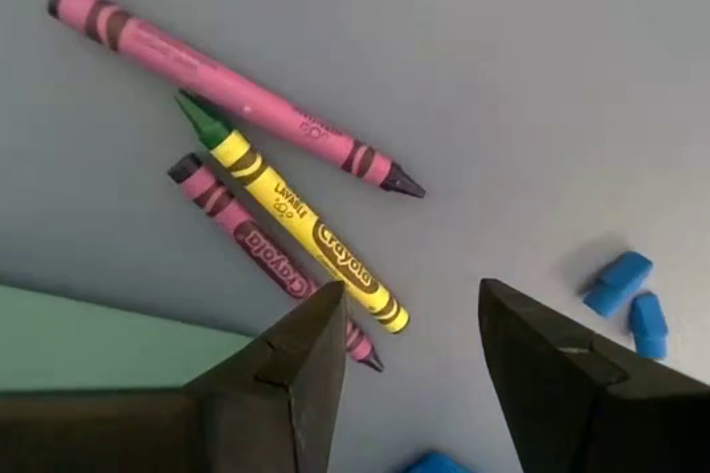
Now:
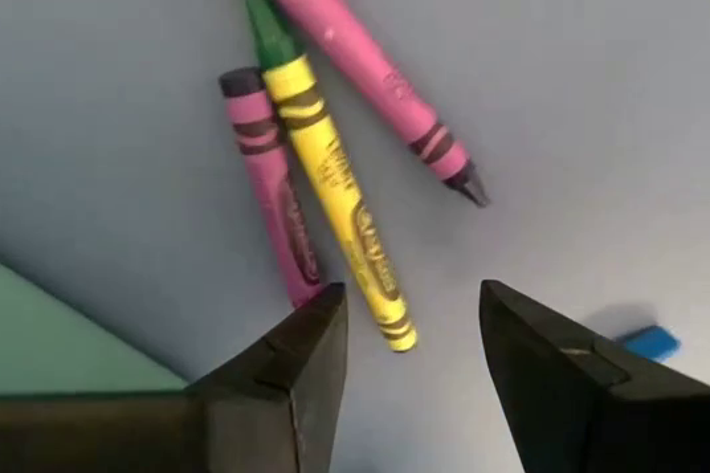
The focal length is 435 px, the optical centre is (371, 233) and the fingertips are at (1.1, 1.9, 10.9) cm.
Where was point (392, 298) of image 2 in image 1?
[373, 290]
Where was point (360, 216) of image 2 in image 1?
[322, 233]
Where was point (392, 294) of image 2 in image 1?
[372, 288]
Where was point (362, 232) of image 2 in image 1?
[327, 245]
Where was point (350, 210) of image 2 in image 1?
[311, 231]
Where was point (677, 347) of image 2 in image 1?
[650, 267]
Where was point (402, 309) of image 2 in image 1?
[385, 297]
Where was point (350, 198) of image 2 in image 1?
[307, 222]
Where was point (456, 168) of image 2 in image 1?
[384, 174]
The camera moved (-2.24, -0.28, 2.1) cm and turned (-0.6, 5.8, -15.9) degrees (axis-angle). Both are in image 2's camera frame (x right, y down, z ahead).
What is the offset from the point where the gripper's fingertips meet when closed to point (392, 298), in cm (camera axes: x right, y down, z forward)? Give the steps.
Match in image 1: (373, 290)
Lens distortion: small
Corrected for the turn = (373, 290) rotated by (0.6, -5.8, 15.9) degrees = (314, 278)
Parallax in x = 314 - 392 = -78 px
Pixels from centre = 314 - 371 = -57 px
Depth = (focal length * move right - pixels from centre * move ahead) / parallax = (435 * (-2.24) - (-57) * 2.1) / (-78) = (-974.4 - (-119.7)) / (-78) = -854.7 / (-78) = 11.0 cm
Right of the camera = (x - centre x) * depth / focal length = (392 - 371) * 11.0 / 435 = 0.5 cm
Down from the camera = (y - centre y) * depth / focal length = (298 - 233) * 11.0 / 435 = 1.6 cm
Offset = (right, down, depth) - fingertips = (0.5, 1.6, 11.0) - (1.1, 1.9, 10.9) = (-0.6, -0.3, 0.1) cm
Between the fingers? yes
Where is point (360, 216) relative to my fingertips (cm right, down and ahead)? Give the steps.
Match in image 1: (322, 233)
Lens distortion: small
Corrected for the turn = (322, 233) rotated by (0.6, -5.8, 15.9) degrees = (280, 209)
Parallax in x = 280 - 360 = -80 px
Pixels from centre = 280 - 371 = -91 px
Depth = (focal length * move right - pixels from centre * move ahead) / parallax = (435 * (-2.24) - (-91) * 2.1) / (-80) = (-974.4 - (-191.1)) / (-80) = -783.3 / (-80) = 9.8 cm
Right of the camera = (x - centre x) * depth / focal length = (360 - 371) * 9.8 / 435 = -0.2 cm
Down from the camera = (y - centre y) * depth / focal length = (216 - 233) * 9.8 / 435 = -0.4 cm
Offset = (right, down, depth) - fingertips = (-0.2, -0.4, 9.8) - (1.1, 1.9, 10.9) = (-1.3, -2.3, -1.1) cm
Between the fingers? no
